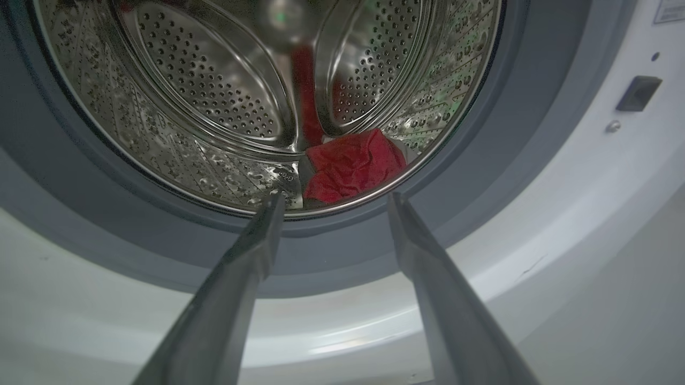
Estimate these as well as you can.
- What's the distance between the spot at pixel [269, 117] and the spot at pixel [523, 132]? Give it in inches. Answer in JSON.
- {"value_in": 18.0}
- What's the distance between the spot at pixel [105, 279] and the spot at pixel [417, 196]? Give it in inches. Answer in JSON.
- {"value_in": 9.6}
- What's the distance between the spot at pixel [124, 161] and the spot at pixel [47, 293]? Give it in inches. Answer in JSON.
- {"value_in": 4.2}
